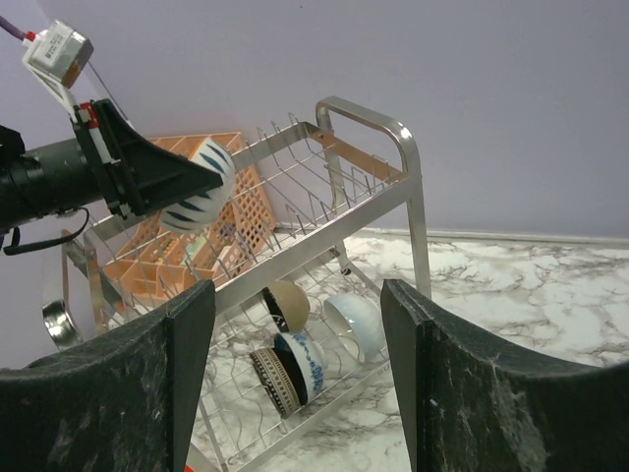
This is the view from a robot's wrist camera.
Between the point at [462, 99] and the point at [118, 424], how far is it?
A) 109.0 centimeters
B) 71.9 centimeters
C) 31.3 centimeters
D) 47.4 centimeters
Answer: B
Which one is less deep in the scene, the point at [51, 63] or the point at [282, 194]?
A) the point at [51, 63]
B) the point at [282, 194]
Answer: A
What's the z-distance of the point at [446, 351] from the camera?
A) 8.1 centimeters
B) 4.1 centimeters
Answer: A
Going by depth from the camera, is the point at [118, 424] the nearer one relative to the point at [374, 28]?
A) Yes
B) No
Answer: A
